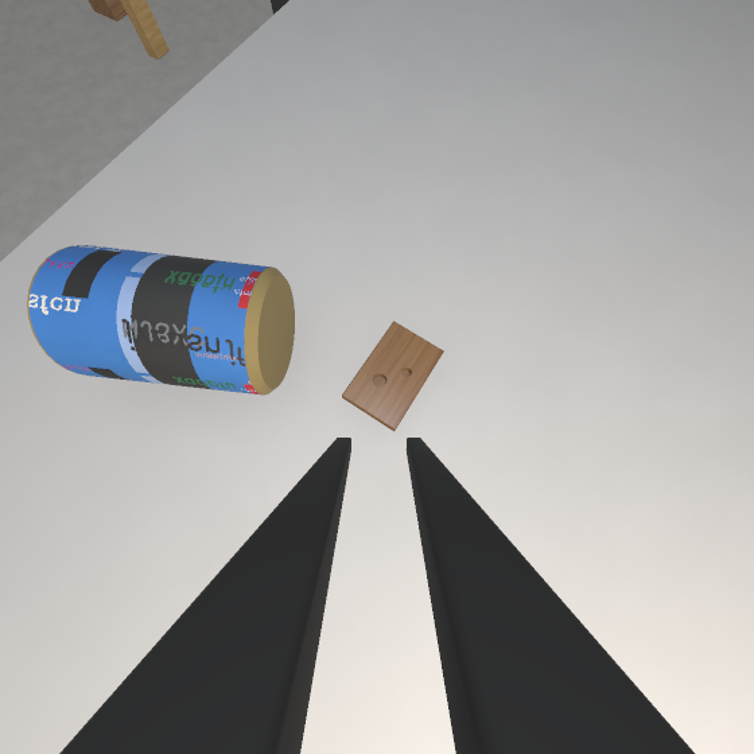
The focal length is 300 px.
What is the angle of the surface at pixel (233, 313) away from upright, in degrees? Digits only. 79
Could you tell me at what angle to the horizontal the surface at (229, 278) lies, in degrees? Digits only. 20
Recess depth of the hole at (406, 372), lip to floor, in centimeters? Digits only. 0.7
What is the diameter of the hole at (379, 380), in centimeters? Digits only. 1.0
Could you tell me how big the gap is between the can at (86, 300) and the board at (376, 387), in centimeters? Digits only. 3.9
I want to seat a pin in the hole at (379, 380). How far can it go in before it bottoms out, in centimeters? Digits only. 0.7
